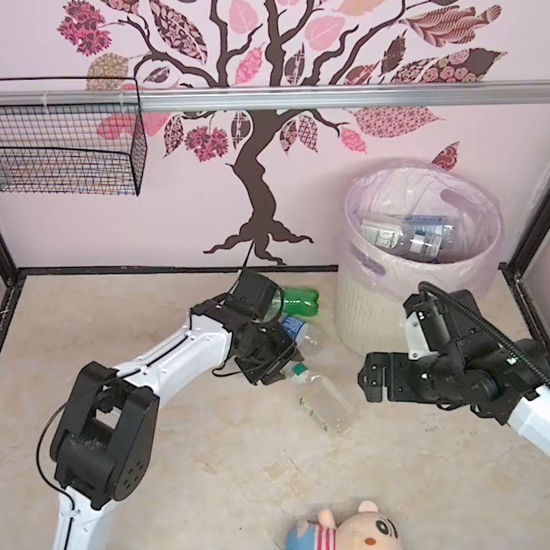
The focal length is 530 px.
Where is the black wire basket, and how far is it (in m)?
(80, 136), 0.967 m
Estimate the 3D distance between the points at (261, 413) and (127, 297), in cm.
42.1
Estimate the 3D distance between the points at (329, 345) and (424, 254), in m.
0.256
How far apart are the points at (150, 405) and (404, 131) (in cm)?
78.6
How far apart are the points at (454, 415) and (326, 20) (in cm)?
72.7
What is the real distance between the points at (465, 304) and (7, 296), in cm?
103.2
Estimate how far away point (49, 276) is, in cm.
126.3
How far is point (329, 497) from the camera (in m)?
0.900
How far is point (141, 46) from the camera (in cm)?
88.6
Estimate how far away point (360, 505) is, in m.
0.833
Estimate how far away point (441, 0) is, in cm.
84.6
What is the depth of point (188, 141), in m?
1.041
